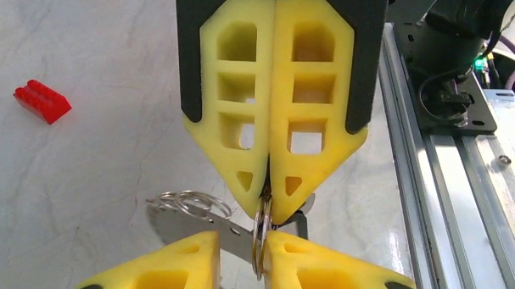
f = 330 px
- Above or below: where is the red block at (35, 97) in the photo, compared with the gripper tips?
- Above.
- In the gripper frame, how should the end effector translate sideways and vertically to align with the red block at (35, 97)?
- Left by 23.7 centimetres; down by 6.8 centimetres.
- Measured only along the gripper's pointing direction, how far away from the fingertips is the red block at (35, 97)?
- 29.2 centimetres.
